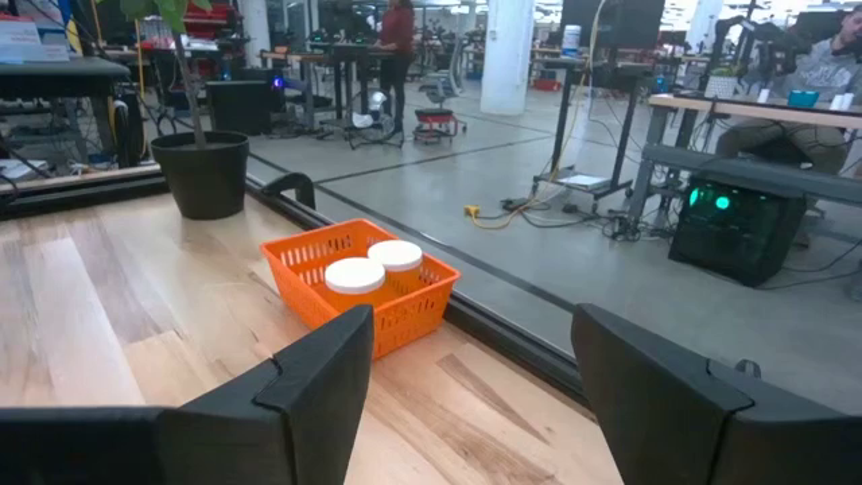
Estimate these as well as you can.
Scanning sideways across the image, starting from which edge, right or left, would the dark round pot at <205, 173> turn up sooner?
left
Suppose a robot must pull the dark round pot at <205, 173>, not push it, so it lines up with the image centre. Which side of the dark round pot at <205, 173> should the gripper hold, right or left?
right
Claim one: the white cap at <354, 275> is longer than the dark round pot at <205, 173>. Claim two: the white cap at <354, 275> is shorter than the dark round pot at <205, 173>. Which one can be accepted, claim one or claim two?
claim two
